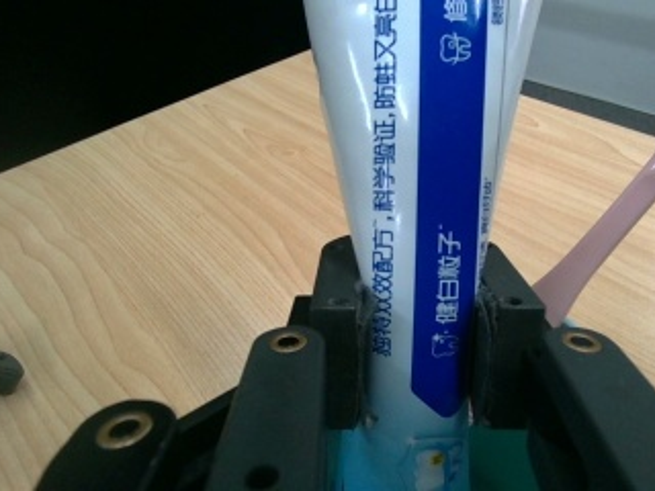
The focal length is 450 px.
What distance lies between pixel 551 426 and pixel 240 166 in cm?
32.0

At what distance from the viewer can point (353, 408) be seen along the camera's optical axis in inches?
3.09

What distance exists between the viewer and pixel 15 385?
22.6 cm

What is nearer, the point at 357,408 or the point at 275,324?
the point at 357,408

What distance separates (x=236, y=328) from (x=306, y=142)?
18.4 cm

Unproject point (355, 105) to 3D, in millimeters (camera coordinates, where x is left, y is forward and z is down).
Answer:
(-5, 70, -22)

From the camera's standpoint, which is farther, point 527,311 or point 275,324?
point 275,324

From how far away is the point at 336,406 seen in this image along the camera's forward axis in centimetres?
7.8

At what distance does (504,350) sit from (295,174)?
0.912ft

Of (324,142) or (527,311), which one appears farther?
(324,142)

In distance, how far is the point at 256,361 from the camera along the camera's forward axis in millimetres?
67

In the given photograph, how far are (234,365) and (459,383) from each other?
0.162m

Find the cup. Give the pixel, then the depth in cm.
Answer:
(396,455), 8.5 cm

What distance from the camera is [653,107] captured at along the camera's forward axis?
4.066ft

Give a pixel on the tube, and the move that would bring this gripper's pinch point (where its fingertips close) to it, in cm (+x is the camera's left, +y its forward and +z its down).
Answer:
(426, 205), offset (0.3, -3.9, -1.3)

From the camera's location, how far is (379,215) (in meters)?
0.075

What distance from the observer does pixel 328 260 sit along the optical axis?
0.092m

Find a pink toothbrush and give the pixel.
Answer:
(641,195)

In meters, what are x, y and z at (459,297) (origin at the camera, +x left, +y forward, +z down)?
(-0.023, 0.076, 0.009)

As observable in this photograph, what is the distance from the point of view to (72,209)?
339 millimetres
